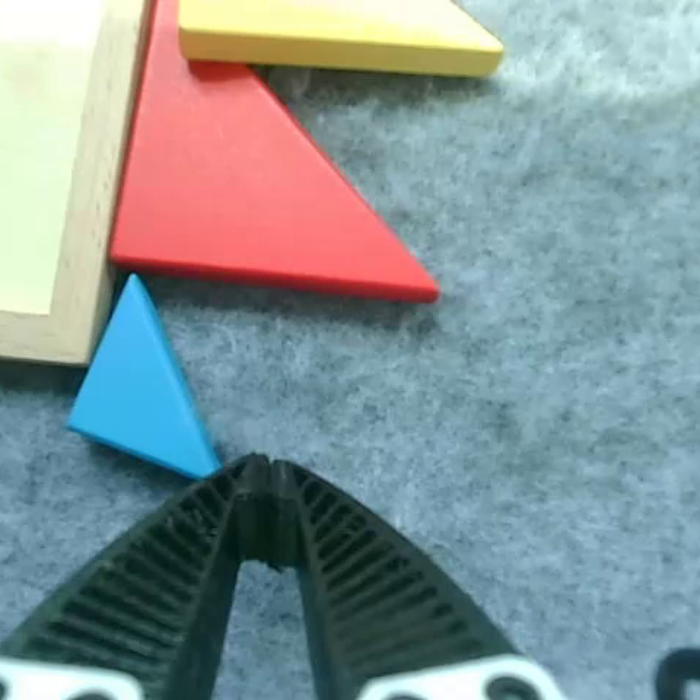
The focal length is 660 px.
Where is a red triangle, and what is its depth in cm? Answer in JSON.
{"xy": [232, 197], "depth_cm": 13.6}
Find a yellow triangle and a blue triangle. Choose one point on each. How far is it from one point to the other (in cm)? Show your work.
Yellow triangle: pixel (430, 37), depth ≈ 13.8 cm
Blue triangle: pixel (133, 407), depth ≈ 13.1 cm
Gap in the image plane ≈ 9.8 cm
Depth gap = 13.8 − 13.1 = 0.7 cm
Total distance = √(gap in the image plane² + depth gap²) = √(9.8² + 0.7²) = 9.8 cm
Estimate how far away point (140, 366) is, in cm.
13.2
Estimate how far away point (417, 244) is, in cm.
14.2
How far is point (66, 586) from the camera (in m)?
0.089
